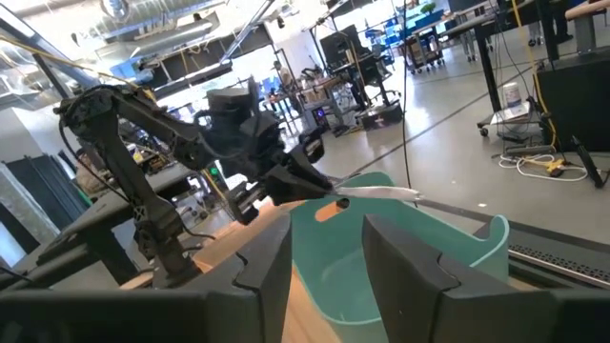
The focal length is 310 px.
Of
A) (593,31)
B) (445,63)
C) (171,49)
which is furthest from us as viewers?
(445,63)

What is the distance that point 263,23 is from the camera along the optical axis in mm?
5473

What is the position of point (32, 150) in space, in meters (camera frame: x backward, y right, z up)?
(-4.920, -4.339, 0.378)

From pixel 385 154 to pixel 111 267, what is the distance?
9.228 ft

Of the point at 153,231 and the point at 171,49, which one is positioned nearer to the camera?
the point at 153,231

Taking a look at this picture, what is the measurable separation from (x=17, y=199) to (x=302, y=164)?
17.814 feet

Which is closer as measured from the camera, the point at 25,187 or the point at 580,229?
the point at 580,229

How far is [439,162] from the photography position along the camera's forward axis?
267.6 centimetres

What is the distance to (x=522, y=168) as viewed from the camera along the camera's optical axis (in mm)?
2067

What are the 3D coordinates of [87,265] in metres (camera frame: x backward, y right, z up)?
(-1.038, -0.730, -0.312)

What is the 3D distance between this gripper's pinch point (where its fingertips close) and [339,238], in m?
0.402

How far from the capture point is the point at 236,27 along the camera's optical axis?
543.8 centimetres

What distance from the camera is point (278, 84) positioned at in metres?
5.646

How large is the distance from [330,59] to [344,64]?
0.793 ft

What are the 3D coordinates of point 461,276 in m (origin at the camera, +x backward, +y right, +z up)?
(-0.063, 0.033, -0.021)

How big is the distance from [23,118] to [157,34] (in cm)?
250.3

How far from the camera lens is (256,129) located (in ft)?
1.391

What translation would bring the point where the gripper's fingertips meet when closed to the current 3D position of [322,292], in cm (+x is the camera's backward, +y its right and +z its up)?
(-34.3, 1.9, -15.6)

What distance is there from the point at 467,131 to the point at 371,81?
2070mm

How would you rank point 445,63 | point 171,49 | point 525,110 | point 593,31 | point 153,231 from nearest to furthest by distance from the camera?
point 153,231
point 593,31
point 525,110
point 171,49
point 445,63

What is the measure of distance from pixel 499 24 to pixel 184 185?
260.8 centimetres

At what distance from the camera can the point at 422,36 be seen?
227.77 inches

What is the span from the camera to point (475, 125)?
3.071 m

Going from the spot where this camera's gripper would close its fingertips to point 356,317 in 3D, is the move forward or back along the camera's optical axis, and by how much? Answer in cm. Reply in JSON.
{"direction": "forward", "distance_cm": 27.8}

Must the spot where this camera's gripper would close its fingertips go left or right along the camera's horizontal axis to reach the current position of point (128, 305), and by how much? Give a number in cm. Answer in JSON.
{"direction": "left", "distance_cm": 3.0}

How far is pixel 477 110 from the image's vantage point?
11.258 ft

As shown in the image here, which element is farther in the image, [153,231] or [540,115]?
[540,115]
